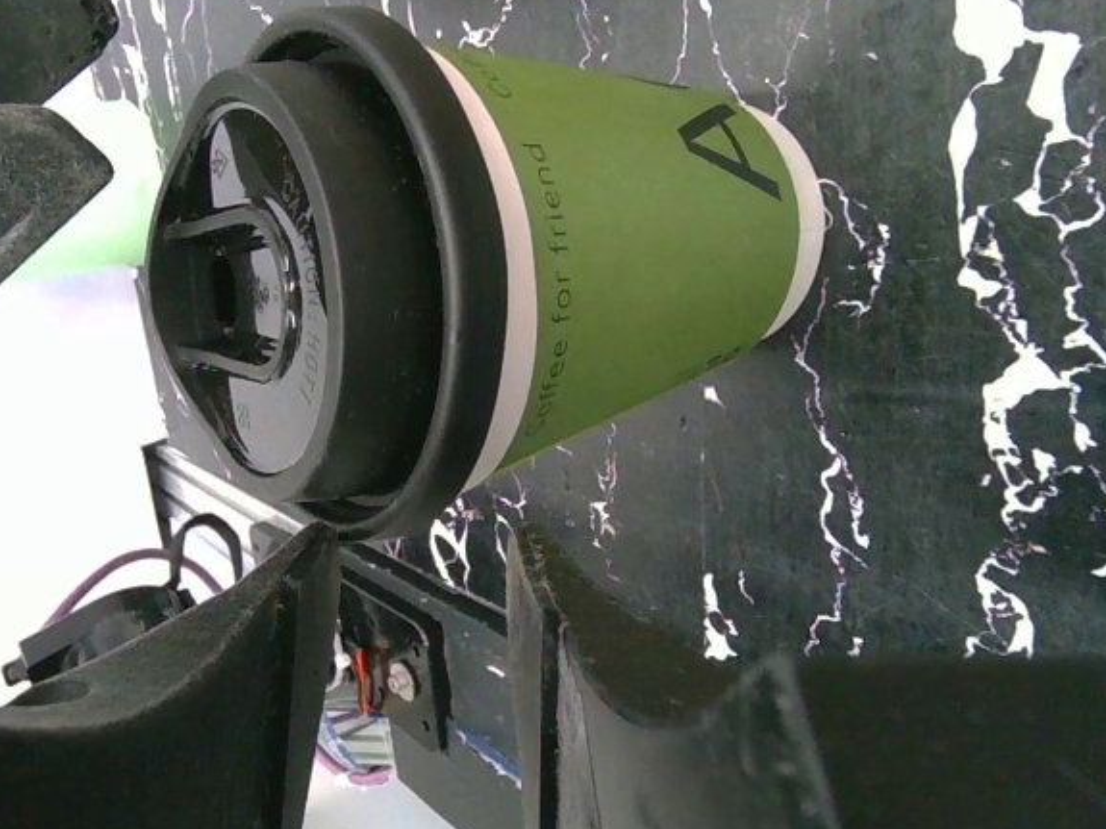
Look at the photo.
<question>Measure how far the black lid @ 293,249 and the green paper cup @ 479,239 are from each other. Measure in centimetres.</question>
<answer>2.9</answer>
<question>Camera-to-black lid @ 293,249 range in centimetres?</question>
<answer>12.6</answer>
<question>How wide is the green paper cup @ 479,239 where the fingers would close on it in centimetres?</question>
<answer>8.2</answer>
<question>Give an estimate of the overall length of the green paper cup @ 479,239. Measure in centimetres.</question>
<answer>11.8</answer>
